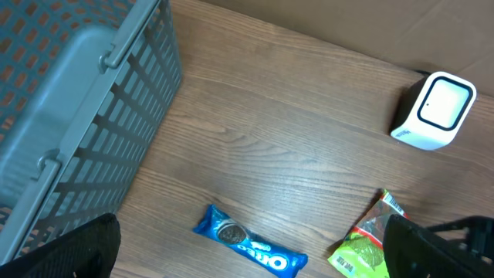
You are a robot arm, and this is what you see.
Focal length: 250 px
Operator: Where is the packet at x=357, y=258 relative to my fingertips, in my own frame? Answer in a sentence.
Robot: My fingers reach the packet at x=357, y=258 once I move 191 millimeters to the right, 303 millimeters down and 228 millimeters forward.
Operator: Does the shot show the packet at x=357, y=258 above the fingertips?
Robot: No.
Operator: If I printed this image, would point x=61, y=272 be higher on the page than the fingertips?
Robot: No.
